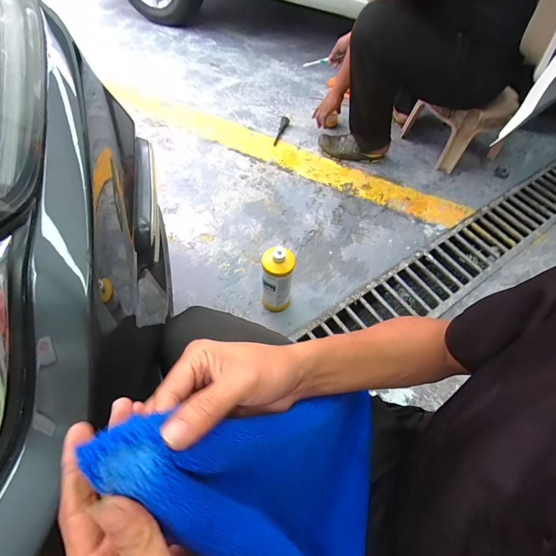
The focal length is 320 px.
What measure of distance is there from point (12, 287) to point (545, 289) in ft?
1.454

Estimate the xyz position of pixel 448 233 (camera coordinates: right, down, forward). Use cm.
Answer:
(59.9, -15.7, 110.5)

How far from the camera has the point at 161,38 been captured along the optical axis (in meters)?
1.759

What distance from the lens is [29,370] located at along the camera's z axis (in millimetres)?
282

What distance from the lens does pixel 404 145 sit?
4.505 feet

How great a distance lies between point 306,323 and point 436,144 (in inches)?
42.00

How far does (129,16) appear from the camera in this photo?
1.789 meters

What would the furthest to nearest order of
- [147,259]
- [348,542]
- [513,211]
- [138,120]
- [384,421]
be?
[138,120], [513,211], [147,259], [384,421], [348,542]

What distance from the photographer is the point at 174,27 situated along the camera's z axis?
1808 millimetres

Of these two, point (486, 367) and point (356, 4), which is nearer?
point (486, 367)

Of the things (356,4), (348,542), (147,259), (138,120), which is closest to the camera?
(348,542)

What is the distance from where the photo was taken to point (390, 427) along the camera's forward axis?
444mm

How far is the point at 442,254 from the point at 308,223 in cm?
46.6

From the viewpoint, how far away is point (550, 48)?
2.308 ft

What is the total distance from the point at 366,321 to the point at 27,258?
0.820 metres

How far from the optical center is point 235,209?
1125 millimetres

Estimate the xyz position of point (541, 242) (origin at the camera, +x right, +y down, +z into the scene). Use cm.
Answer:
(92.4, -12.4, 110.4)

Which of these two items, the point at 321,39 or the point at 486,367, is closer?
the point at 486,367

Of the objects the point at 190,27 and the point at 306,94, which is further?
the point at 190,27

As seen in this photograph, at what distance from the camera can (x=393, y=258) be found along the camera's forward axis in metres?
1.048

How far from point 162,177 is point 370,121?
2.815ft

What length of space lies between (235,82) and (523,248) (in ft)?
4.725

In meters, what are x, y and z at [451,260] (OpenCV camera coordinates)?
(0.582, -0.058, 1.058)
